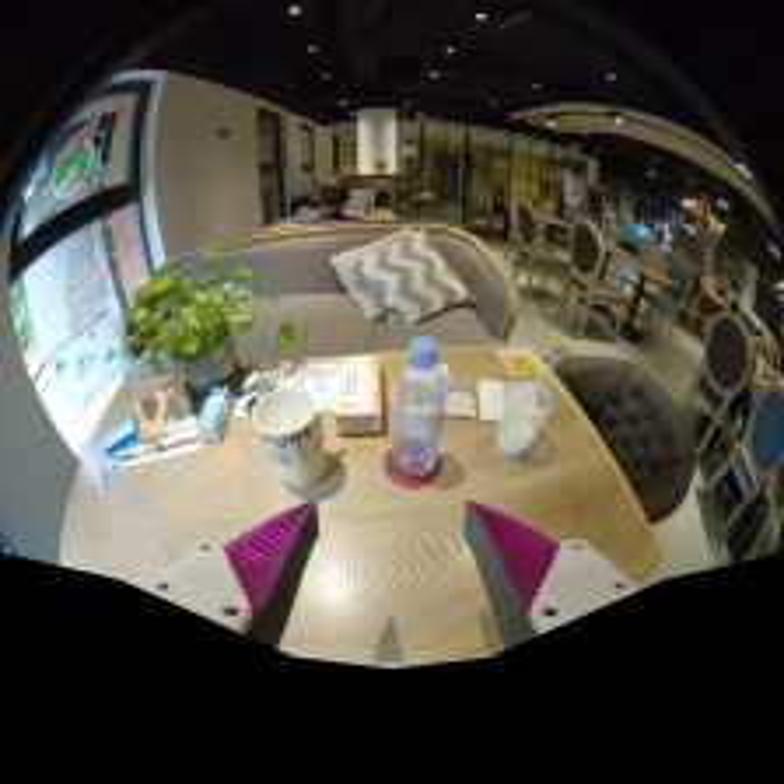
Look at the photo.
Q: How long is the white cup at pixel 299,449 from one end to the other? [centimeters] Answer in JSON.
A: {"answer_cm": 14.1}
